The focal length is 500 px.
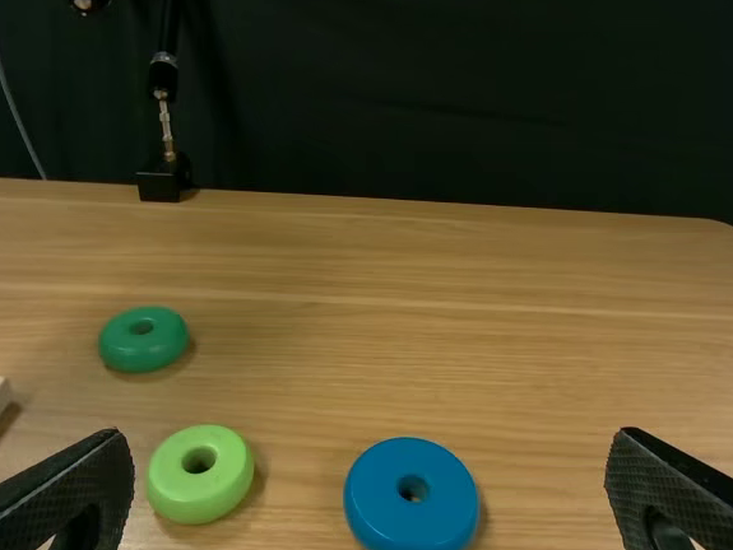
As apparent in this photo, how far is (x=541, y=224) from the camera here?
58.4 centimetres

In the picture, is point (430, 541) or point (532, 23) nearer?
point (430, 541)

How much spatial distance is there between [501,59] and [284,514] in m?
0.582

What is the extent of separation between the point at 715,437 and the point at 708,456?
0.070 ft

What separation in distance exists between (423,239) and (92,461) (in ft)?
1.520

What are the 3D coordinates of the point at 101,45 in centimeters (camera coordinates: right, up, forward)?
(-33.6, 29.2, 62.0)

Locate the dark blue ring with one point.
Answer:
(413, 502)

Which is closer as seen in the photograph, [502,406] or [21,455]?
[21,455]

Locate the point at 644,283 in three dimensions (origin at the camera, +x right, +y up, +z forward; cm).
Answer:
(27.1, -0.8, 47.9)

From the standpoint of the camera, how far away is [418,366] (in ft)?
1.162

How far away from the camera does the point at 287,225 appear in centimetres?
54.0

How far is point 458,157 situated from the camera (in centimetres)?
68.4

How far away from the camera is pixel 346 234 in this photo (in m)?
0.530

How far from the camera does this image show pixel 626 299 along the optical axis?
17.66 inches

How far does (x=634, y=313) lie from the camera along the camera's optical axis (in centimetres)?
43.0

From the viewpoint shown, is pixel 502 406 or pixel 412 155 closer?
pixel 502 406

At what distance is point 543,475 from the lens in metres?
0.280

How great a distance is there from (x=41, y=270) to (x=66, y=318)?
0.088m
